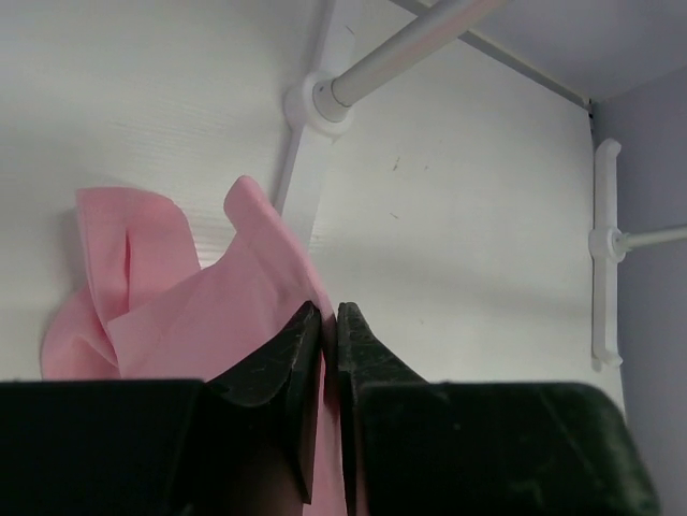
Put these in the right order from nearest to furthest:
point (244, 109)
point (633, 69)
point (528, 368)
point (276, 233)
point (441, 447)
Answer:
point (441, 447), point (276, 233), point (244, 109), point (528, 368), point (633, 69)

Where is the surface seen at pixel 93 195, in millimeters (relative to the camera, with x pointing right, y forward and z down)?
(-152, 250, -41)

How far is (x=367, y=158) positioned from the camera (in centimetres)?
40.4

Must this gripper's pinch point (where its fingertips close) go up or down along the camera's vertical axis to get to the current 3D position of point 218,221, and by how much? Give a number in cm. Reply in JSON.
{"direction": "up", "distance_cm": 4.7}

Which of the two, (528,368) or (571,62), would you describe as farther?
(571,62)

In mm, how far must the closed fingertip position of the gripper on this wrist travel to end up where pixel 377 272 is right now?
245

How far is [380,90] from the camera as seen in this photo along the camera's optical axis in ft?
1.406

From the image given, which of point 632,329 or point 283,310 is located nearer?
point 283,310

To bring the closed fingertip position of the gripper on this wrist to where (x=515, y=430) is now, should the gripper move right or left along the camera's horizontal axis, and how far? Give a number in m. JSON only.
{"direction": "right", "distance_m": 0.018}

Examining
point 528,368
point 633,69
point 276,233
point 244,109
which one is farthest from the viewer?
point 633,69

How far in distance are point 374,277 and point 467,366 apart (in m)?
0.152

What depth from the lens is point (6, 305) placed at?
232 mm

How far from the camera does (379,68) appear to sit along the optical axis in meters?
0.296

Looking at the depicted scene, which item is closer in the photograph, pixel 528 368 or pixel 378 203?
pixel 378 203

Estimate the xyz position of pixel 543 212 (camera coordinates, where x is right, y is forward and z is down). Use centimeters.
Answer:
(27.5, 58.2, -7.2)

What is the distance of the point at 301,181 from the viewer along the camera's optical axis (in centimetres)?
33.6

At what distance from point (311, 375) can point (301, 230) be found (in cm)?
23.5

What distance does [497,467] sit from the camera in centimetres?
3.0

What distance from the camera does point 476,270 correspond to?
1.564ft

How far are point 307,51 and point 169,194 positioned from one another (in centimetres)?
19.1

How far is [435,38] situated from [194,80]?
0.178 meters

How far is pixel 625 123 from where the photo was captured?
0.724 metres

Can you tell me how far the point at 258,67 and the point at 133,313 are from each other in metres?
0.225

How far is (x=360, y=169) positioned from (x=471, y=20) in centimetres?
17.3

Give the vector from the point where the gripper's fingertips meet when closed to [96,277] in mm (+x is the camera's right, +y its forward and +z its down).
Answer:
(-140, 93, -8)

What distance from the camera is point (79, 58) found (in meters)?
0.271

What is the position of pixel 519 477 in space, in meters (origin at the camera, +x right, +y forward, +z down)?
(0.012, 0.029, 0.015)
